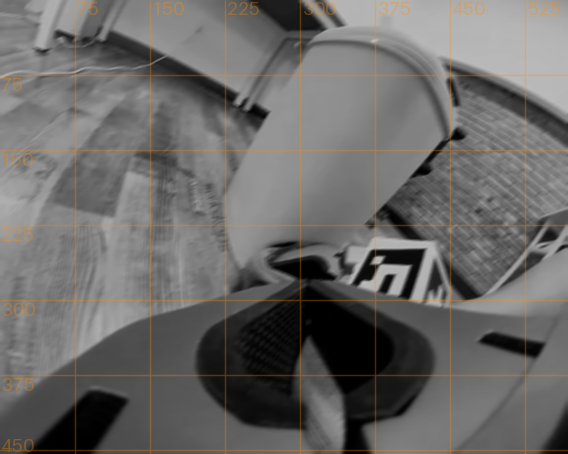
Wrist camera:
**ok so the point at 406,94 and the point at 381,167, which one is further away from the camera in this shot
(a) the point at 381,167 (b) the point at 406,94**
(a)

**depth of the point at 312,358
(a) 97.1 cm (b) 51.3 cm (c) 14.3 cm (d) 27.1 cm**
(d)

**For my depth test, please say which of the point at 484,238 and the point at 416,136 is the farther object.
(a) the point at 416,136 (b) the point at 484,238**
(b)

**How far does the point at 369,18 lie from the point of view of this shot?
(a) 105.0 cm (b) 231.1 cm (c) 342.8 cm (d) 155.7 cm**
(a)

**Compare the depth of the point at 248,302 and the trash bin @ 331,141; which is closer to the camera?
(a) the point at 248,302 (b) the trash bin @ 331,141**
(a)

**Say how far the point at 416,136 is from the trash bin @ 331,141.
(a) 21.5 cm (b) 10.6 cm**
(b)

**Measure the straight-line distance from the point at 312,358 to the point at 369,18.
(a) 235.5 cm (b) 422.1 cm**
(a)

